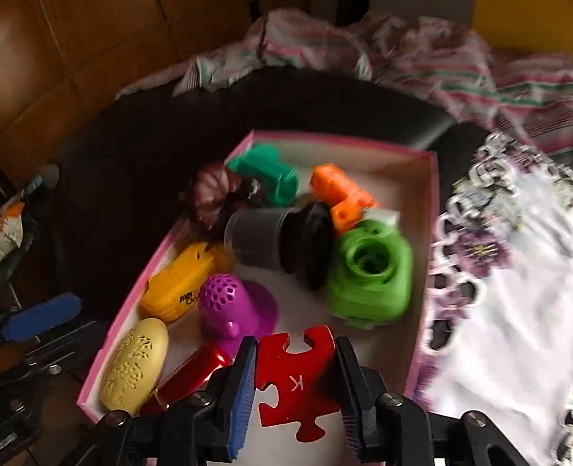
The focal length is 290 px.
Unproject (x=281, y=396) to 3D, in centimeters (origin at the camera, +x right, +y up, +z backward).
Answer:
(-0.2, -6.4, -10.0)

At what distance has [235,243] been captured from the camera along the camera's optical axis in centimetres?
19.3

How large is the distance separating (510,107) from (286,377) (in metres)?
0.634

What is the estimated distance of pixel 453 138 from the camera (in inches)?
12.30

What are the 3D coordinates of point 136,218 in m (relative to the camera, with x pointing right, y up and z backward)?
(-0.174, 0.021, -0.301)

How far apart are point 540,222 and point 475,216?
0.287 feet

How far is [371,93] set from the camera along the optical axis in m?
0.414

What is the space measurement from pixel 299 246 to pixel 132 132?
490 millimetres

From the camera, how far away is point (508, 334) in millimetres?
154

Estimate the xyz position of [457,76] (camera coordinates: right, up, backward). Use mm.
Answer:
(341, 333, -445)

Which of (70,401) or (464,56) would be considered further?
(464,56)

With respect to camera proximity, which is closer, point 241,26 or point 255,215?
point 255,215

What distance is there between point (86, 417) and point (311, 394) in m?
0.208

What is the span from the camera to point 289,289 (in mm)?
202

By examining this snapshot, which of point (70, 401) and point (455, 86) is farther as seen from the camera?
point (455, 86)

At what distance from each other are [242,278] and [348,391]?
14.4 centimetres

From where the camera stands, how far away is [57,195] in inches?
16.09

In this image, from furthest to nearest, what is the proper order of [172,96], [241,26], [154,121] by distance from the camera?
[241,26] → [172,96] → [154,121]

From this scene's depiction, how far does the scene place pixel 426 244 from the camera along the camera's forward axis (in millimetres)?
180

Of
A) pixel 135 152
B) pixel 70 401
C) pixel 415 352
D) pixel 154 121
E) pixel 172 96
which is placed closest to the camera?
pixel 415 352

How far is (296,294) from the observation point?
0.652 ft

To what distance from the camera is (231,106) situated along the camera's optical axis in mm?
449

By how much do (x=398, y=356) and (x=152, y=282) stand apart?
0.178 m
